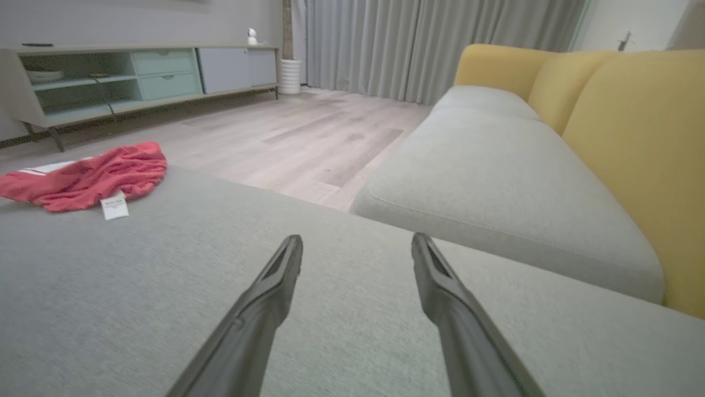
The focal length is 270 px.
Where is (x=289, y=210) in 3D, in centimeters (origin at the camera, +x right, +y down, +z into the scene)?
(-9.1, -1.5, 38.9)

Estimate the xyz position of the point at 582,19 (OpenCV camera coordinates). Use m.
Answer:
(2.085, -1.826, 2.327)

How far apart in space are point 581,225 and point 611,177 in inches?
15.87

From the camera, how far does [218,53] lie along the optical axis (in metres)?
2.091

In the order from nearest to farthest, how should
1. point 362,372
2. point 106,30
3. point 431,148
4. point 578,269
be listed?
1. point 362,372
2. point 578,269
3. point 431,148
4. point 106,30

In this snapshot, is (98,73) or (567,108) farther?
(98,73)

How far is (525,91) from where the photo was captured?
84.49 inches

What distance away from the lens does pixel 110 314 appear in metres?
0.217

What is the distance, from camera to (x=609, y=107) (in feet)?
2.722

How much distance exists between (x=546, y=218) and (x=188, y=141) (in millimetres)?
1853

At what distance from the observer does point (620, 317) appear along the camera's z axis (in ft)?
0.872

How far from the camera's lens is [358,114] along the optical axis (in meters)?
2.622

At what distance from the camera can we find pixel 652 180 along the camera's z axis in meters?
0.542

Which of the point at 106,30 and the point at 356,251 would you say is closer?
the point at 356,251

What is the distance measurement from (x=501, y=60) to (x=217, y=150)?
2254mm

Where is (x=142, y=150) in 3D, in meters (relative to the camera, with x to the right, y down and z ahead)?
(-0.355, -0.118, 0.448)

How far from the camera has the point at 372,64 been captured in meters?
3.415

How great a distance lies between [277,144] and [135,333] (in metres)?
1.662

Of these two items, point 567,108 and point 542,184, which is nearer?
point 542,184

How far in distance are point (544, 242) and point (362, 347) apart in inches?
15.20

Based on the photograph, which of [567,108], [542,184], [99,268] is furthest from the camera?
[567,108]

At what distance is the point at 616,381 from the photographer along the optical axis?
7.88 inches

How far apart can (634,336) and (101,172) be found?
2.202 feet
